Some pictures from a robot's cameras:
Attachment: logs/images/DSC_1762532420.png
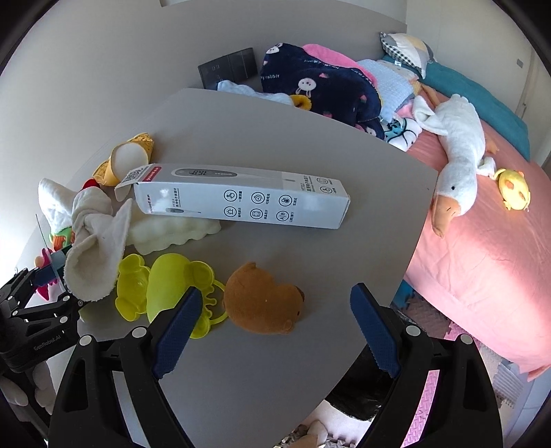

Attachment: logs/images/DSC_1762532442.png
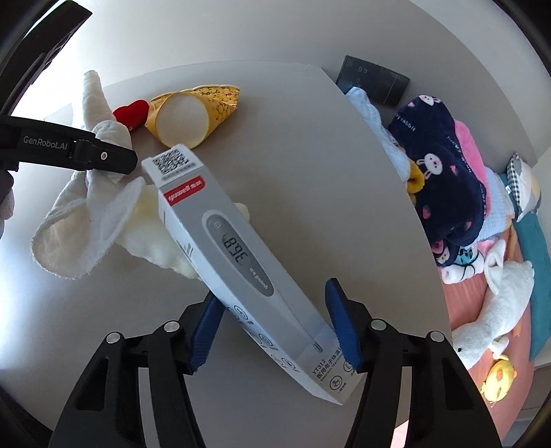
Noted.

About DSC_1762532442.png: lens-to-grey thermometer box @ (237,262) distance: 3.7 inches
